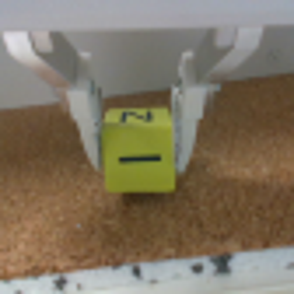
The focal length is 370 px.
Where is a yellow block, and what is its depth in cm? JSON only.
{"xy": [138, 141], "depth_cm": 17.1}
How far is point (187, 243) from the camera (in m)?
0.145
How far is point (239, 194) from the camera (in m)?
0.175
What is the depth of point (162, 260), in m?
0.139
